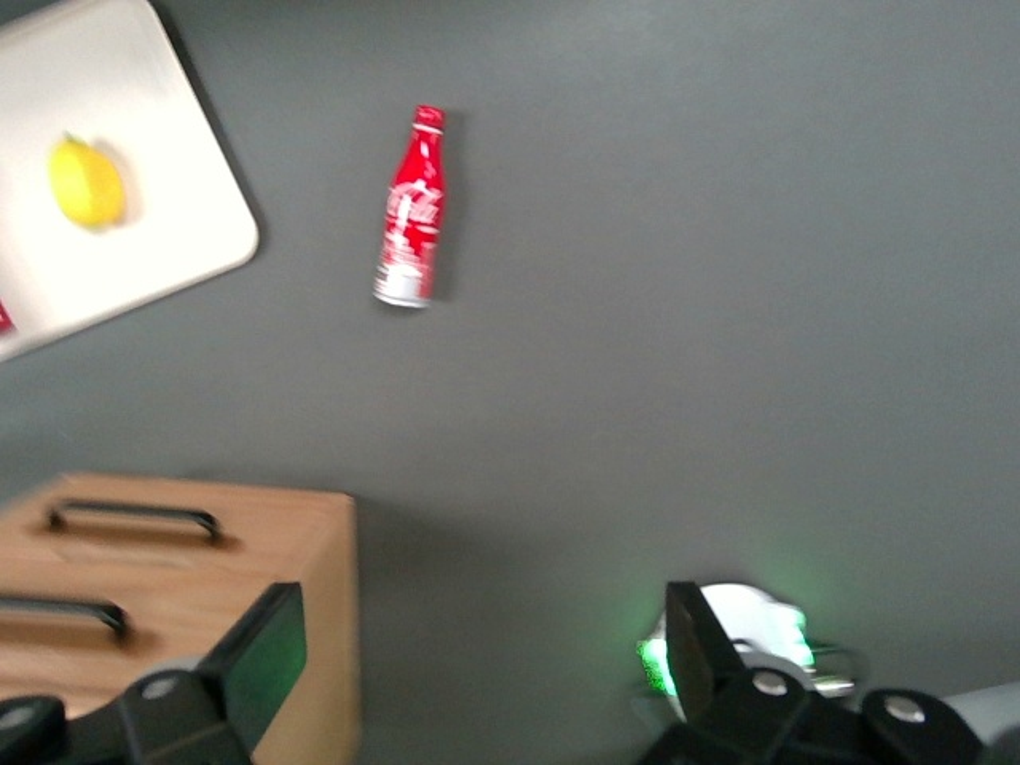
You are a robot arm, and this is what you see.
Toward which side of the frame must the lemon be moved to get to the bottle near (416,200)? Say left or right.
Right.
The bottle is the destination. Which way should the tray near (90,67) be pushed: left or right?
Right.
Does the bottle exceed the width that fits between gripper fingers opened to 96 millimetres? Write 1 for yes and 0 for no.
0
